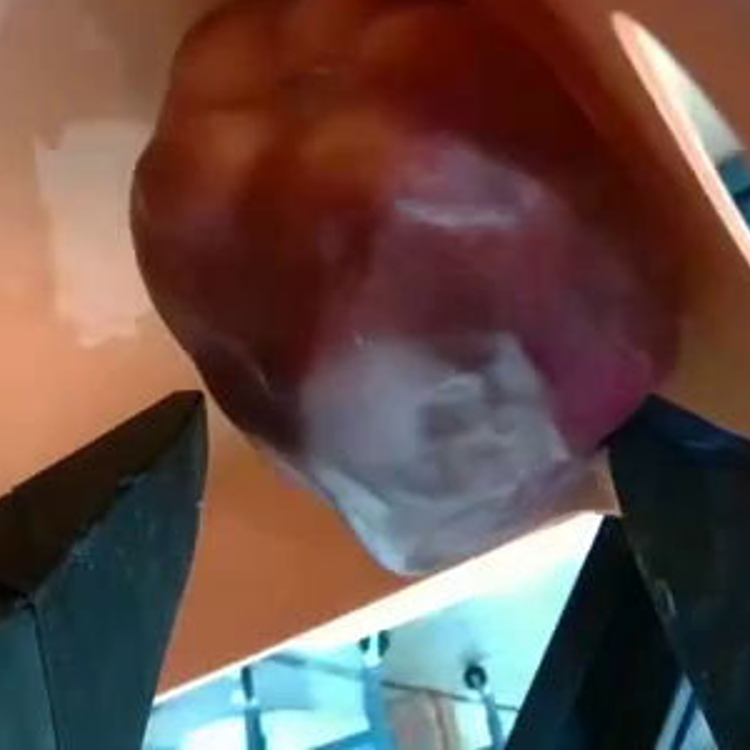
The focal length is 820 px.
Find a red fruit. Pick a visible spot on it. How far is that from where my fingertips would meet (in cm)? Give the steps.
Where the fingertips would meet: pixel (429, 436), depth ≈ 10.9 cm
Red fruit: pixel (418, 321), depth ≈ 8.7 cm
Ahead = object depth − fingertip depth = 8.7 − 10.9 = -2.2 cm
Right of the fingertips ≈ -0.3 cm
Down from the fingertips ≈ -1.6 cm
Total distance = √(ahead² + right² + down²) = √((-2.2)² + (-0.3)² + (-1.6)²) = 2.7 cm
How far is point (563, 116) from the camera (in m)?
0.091
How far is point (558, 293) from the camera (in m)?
0.090
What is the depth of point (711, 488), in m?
0.083
